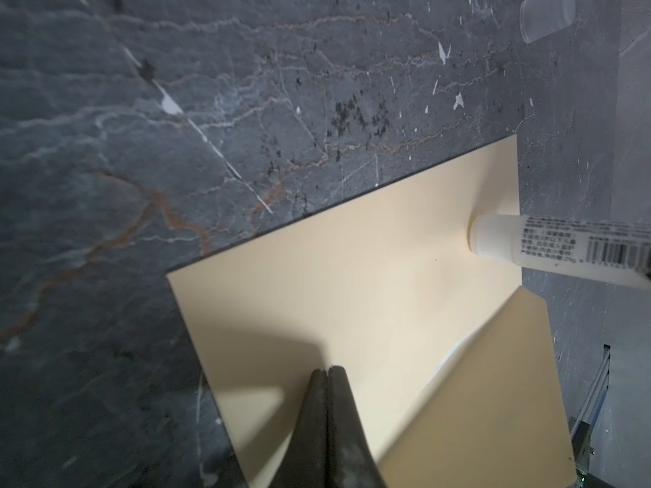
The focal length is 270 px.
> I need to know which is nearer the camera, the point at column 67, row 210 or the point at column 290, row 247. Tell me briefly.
The point at column 67, row 210, I think.
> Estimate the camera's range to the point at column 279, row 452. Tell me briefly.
Estimated at 9.2 cm.
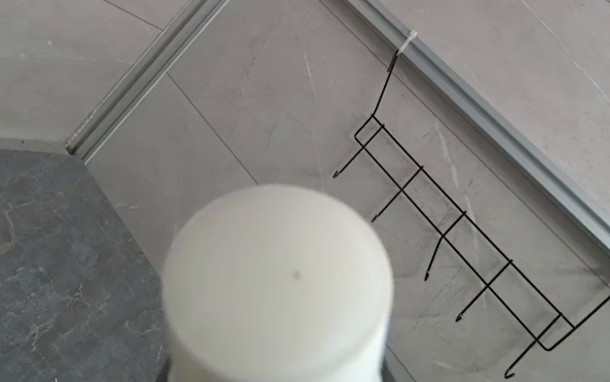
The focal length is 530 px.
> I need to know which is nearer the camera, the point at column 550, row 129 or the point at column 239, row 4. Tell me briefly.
The point at column 550, row 129, I think.
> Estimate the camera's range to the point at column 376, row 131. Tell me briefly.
Estimated at 76.3 cm.
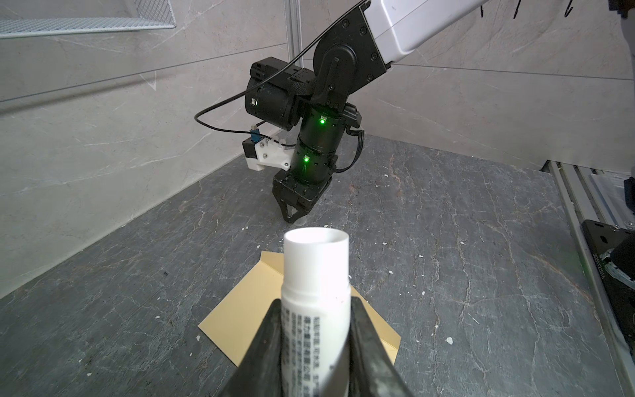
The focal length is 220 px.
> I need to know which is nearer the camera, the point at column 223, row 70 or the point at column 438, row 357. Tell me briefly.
The point at column 438, row 357, I think.
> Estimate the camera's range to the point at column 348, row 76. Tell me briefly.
Estimated at 22.1 cm.
